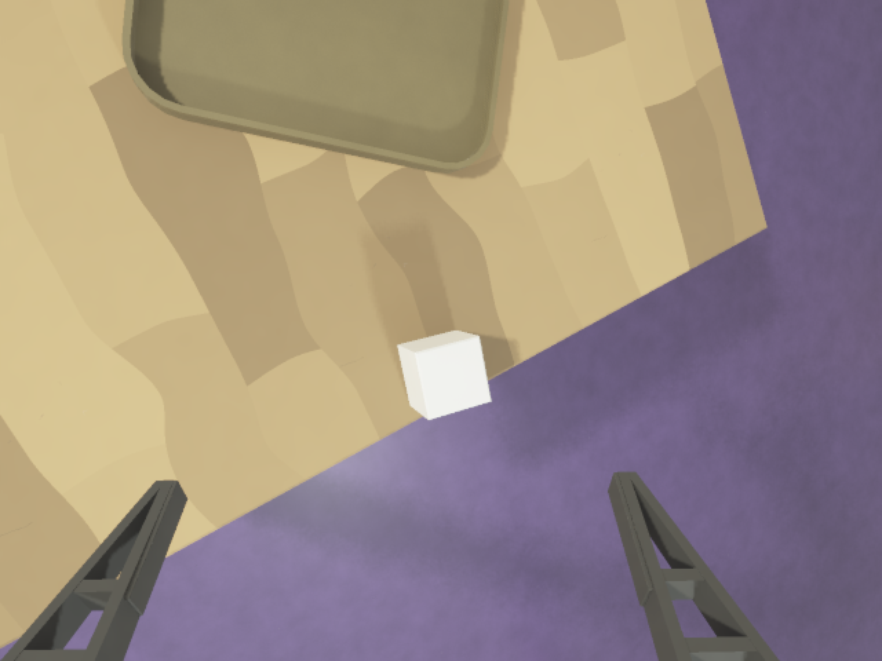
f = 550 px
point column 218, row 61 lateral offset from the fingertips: Left: 0.10 meters.
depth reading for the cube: 0.29 meters.
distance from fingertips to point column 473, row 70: 0.27 meters.
